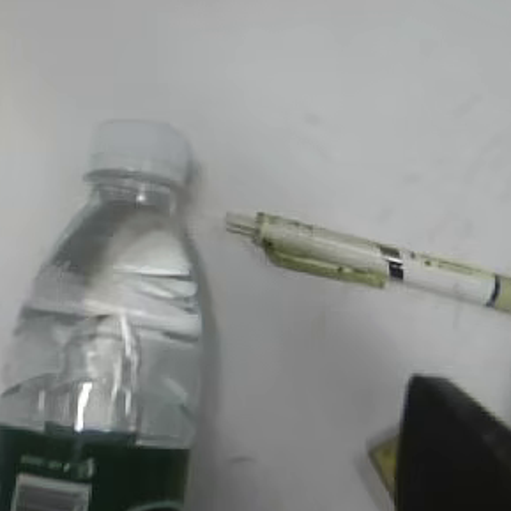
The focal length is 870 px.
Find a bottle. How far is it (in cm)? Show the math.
Location: (96, 412)
Endpoints: (7, 384), (196, 413)
Apparent span = √((196 − 7)² + (413 − 384)²) = 191 px
Real span ≈ 5.5 cm
Depth = focal length × real span ÷ apparent span = 870 × 5.5 ÷ 191 = 25.1 cm
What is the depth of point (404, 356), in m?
0.29
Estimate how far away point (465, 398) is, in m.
0.11
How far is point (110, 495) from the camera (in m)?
0.23
